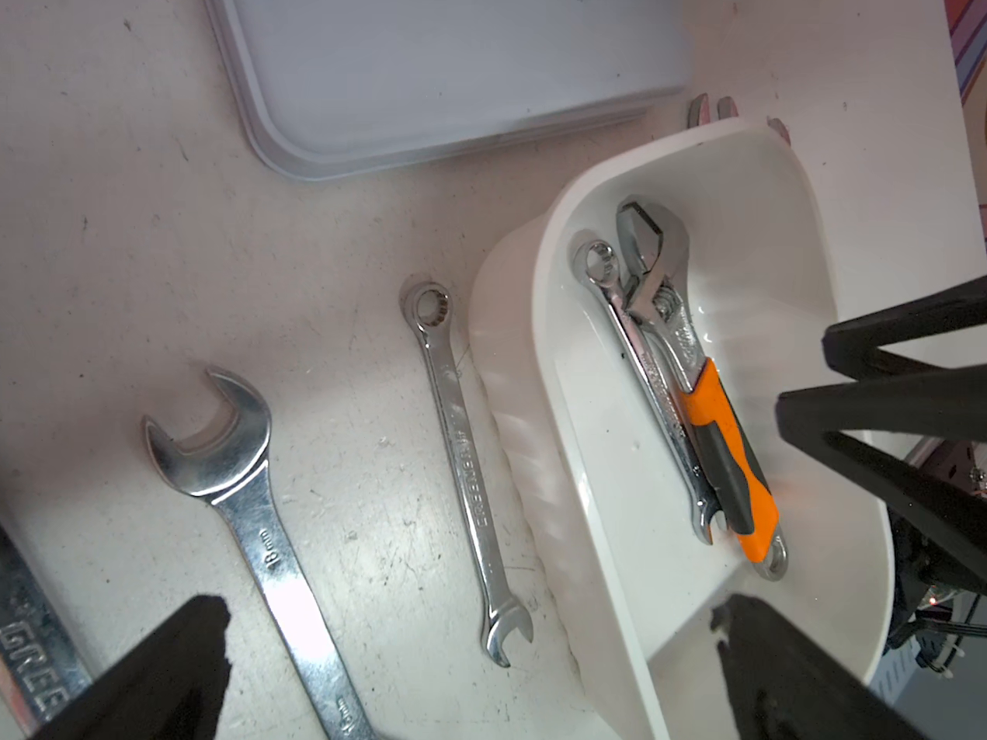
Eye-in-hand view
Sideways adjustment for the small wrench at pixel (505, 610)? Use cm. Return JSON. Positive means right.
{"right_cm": 1.4}
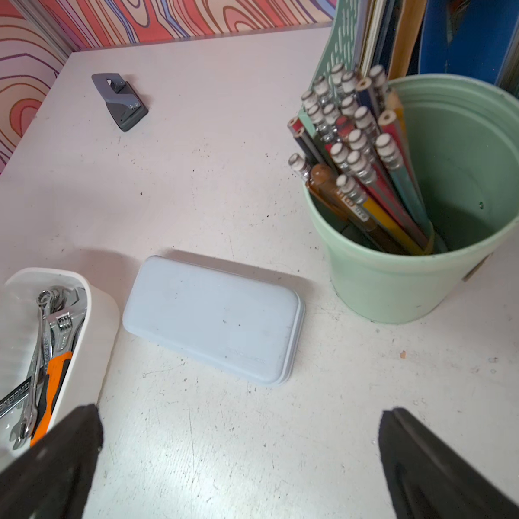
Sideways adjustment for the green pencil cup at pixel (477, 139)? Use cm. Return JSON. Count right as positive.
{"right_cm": 13.0}
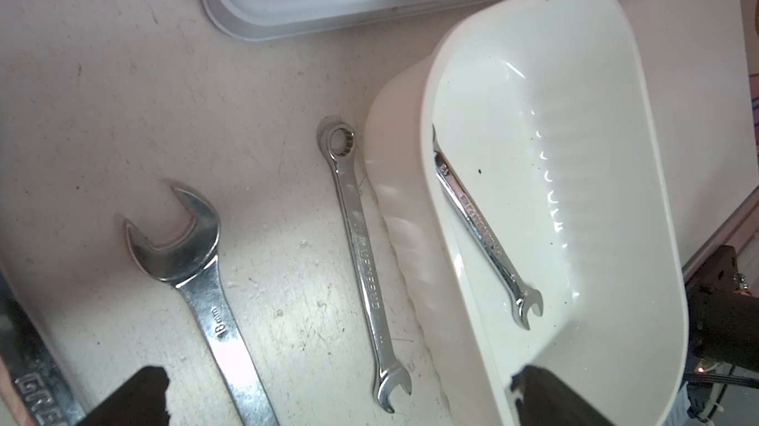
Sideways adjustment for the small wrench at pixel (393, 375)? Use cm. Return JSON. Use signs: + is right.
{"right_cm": 2.9}
